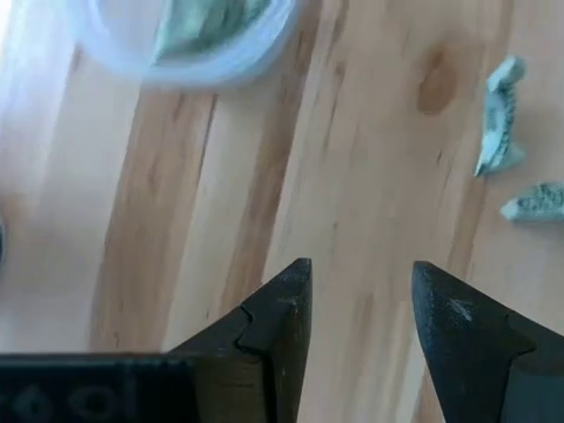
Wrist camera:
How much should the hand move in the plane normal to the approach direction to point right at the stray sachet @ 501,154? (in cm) You'd move 6.7 cm right and 2.2 cm up.
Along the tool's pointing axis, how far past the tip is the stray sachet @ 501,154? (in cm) Approximately 7.8 cm.
